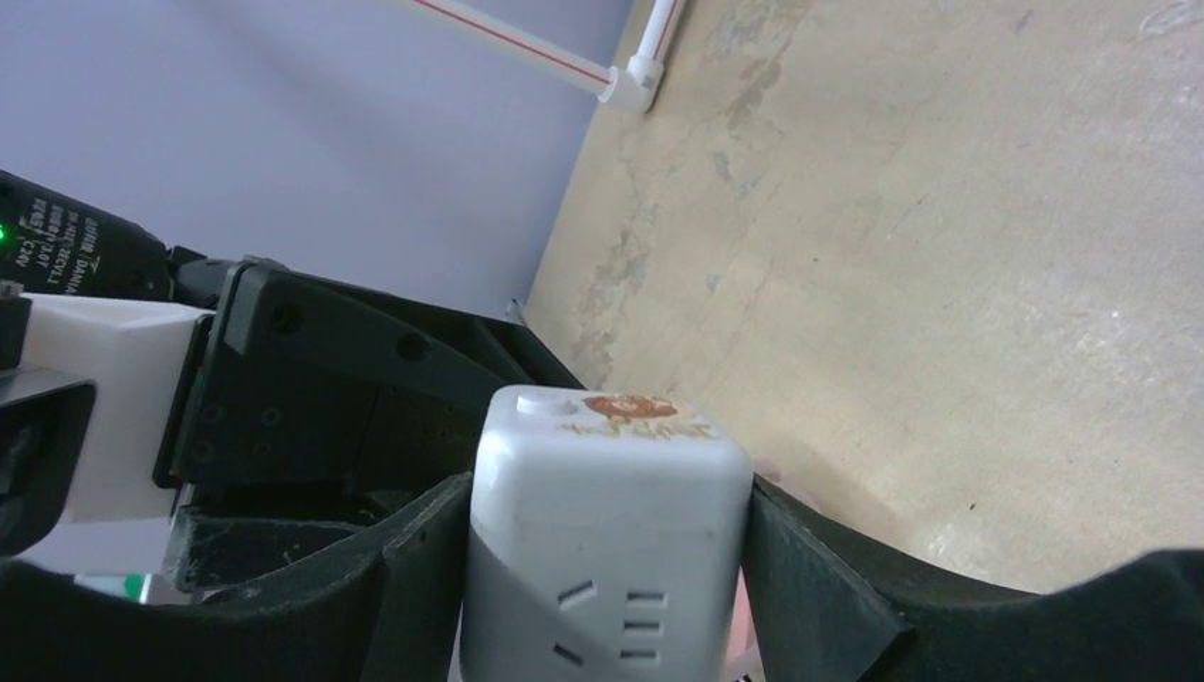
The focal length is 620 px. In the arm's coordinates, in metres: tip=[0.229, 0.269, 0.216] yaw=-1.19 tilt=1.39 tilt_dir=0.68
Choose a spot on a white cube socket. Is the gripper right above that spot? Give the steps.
White cube socket: pixel (612, 489)
Where the gripper would land: (1043, 516)
Error right in the picture ≈ 0.034 m (as if seen from straight overhead; perspective puts the point's pixel left of the landing spot)
Error up in the picture ≈ -0.015 m (as if seen from straight overhead; perspective puts the point's pixel above the landing spot)
Picture right, in the arm's axes = (cos(yaw), sin(yaw)) = (cos(-1.19), sin(-1.19)) = (0.372, -0.928)
Picture up, in the arm's axes = (-sin(yaw), cos(yaw)) = (0.928, 0.372)
Move = error right * picture right + error up * picture up = 0.034 * (0.372, -0.928) + (-0.015) * (0.928, 0.372) = (-0.001, -0.037) m
Target = tip + move = (0.229, 0.269) + (-0.001, -0.037) = (0.228, 0.232) m
Length of the move = sqrt((-0.001)^2 + (-0.037)^2) = 0.037 m
Lined up (within 0.02 m)? 0.037 >= 0.02, so no
